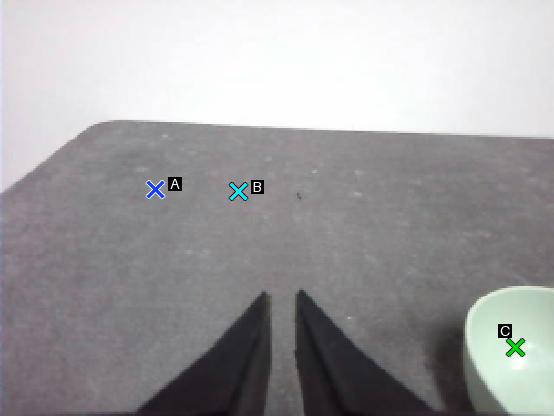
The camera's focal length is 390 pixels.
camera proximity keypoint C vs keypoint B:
keypoint C
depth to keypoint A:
19 inches
